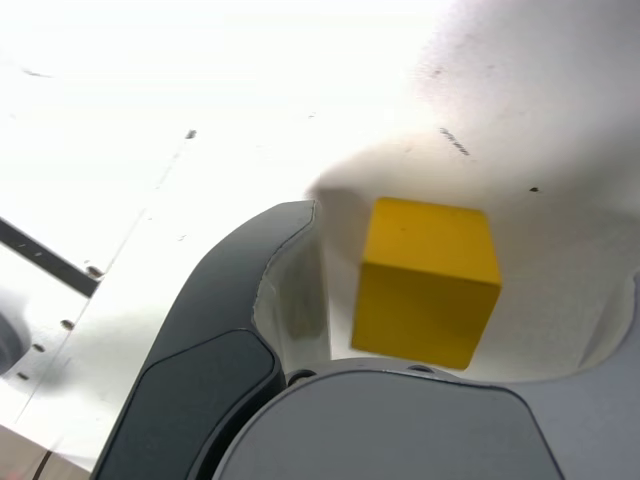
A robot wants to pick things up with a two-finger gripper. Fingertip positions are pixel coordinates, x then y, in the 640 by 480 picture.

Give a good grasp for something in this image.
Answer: [[338, 247], [507, 273]]

